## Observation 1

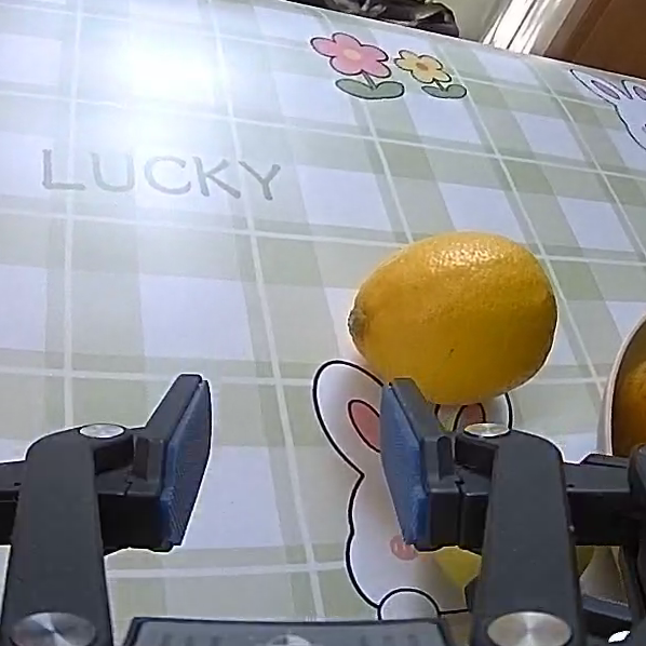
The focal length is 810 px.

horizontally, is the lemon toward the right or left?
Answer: Right.
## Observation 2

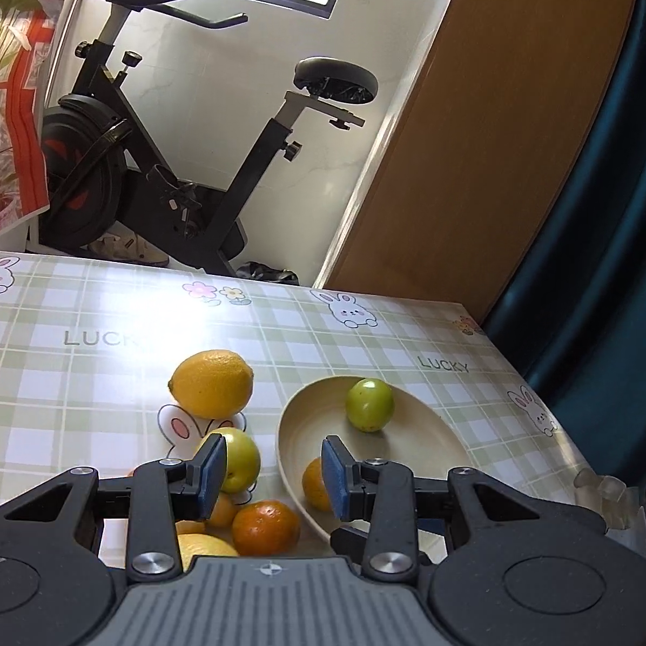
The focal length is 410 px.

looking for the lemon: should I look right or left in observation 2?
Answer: Left.
